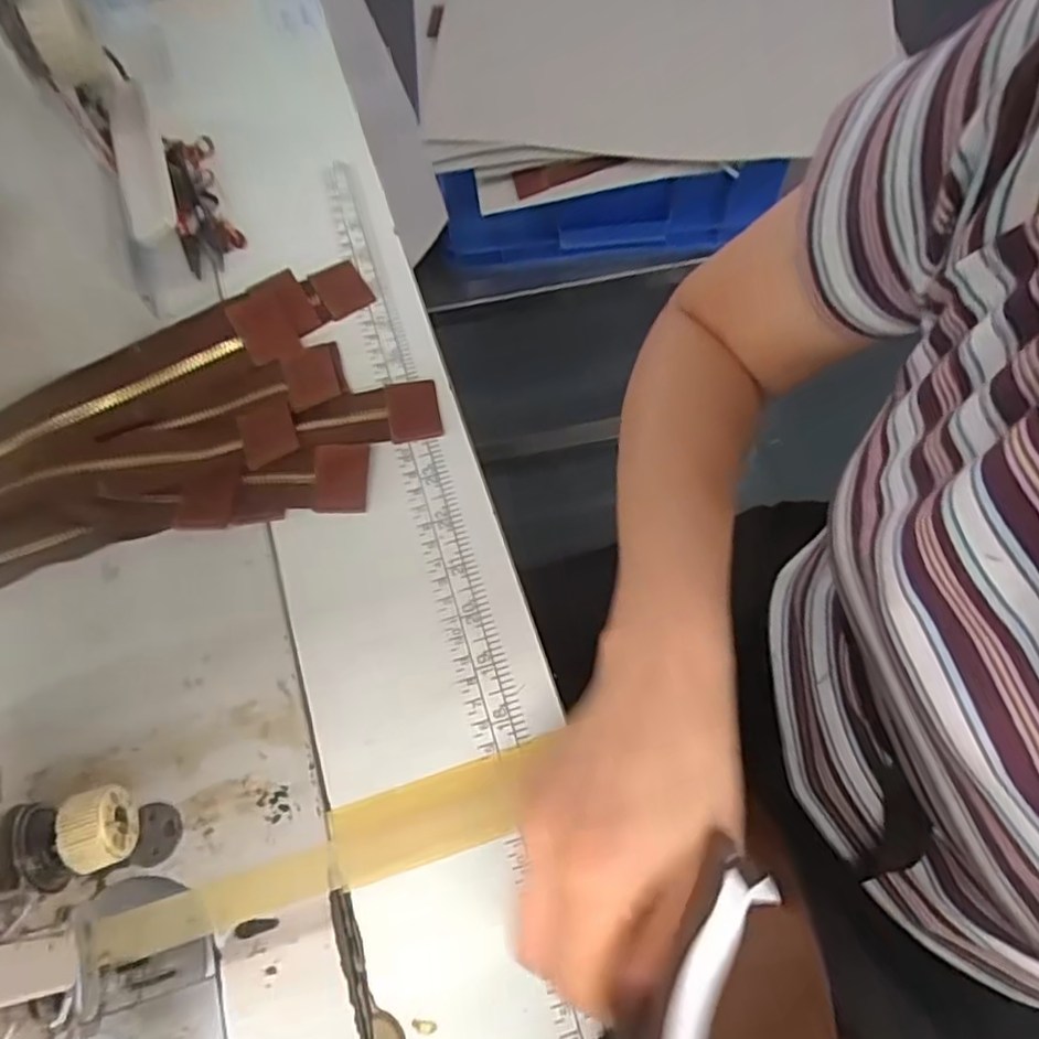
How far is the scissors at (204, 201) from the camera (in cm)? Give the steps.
Opposite edges: (174, 139), (220, 271)
Physical span across the view: about 8.2 cm
Apparent span = sqrt((220 - 174)^2 + (271 - 139)^2) = 140 px
Focal length: about 730 px
Distance = focal length * physical span / apparent span = 730 * 8.2 / 140 = 42.8 cm
